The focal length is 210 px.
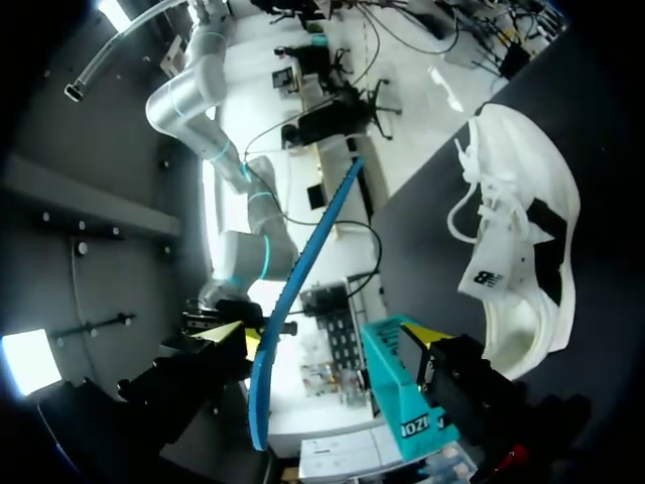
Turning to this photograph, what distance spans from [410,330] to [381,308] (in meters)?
3.271

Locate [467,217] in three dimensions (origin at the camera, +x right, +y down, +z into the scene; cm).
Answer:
(23.6, -4.9, 28.9)

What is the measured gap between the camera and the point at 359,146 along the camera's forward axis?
3.080 meters

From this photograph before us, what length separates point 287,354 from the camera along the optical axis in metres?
3.105

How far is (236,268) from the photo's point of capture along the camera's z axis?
1.191ft

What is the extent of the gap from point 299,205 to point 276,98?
7.609 ft

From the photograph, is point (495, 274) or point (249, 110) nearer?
point (495, 274)

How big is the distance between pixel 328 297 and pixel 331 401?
83.61 inches

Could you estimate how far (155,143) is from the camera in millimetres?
2447

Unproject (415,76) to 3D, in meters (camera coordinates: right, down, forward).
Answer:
(0.719, -1.329, 1.134)

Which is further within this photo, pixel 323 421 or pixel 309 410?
pixel 309 410

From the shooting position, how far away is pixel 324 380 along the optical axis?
3.069 meters

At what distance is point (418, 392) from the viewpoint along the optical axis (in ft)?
0.962

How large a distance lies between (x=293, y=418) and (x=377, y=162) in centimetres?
431.6

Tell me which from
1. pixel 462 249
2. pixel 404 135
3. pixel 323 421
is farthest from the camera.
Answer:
pixel 323 421

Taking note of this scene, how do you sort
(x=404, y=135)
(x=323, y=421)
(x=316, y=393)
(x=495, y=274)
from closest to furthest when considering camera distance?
(x=495, y=274) < (x=404, y=135) < (x=323, y=421) < (x=316, y=393)

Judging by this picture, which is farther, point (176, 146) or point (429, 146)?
point (176, 146)

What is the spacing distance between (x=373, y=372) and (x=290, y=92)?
4.402 m

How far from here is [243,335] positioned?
0.100 metres

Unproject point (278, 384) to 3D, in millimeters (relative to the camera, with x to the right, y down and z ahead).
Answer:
(-769, 2380, 3089)

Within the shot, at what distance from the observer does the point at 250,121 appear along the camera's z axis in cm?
331.0

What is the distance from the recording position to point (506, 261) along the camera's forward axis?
123 millimetres

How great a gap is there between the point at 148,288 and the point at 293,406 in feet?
10.265
